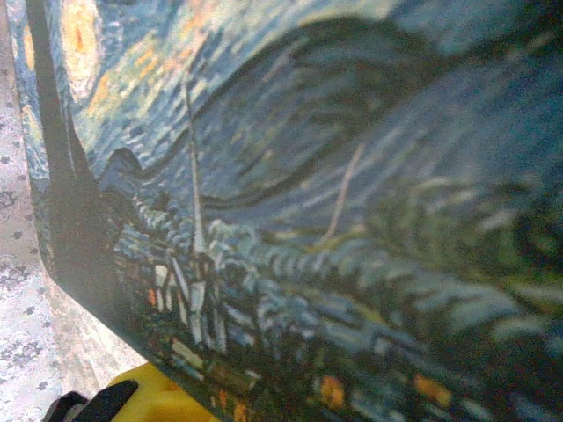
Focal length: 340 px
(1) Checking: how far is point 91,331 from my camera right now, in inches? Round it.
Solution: I'd estimate 14 in.
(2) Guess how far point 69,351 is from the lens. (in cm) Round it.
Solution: That's 42 cm.
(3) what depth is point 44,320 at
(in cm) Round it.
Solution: It's 53 cm away.
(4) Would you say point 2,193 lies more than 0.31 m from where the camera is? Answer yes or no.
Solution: Yes
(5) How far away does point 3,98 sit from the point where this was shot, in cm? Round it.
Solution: About 53 cm.
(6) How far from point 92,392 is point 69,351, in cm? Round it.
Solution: Best guess: 8 cm.
